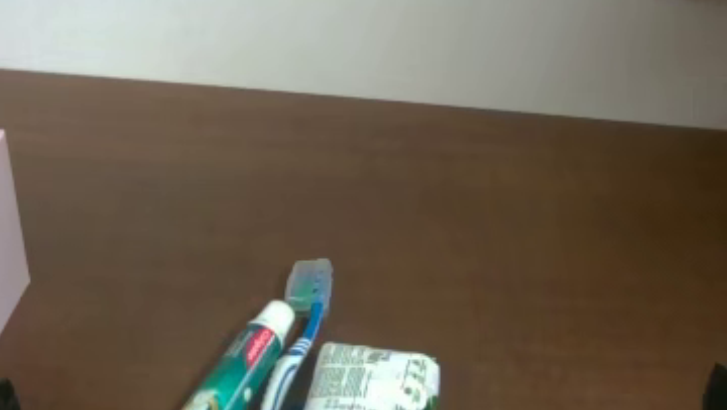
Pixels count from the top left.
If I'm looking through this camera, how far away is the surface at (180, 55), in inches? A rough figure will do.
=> ~23 in.
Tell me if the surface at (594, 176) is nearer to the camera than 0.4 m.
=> No.
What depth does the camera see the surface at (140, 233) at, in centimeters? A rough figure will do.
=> ~41 cm.
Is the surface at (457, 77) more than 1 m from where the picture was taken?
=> No.
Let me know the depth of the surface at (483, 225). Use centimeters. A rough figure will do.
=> ~47 cm.
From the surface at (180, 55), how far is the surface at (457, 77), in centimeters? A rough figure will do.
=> ~26 cm.
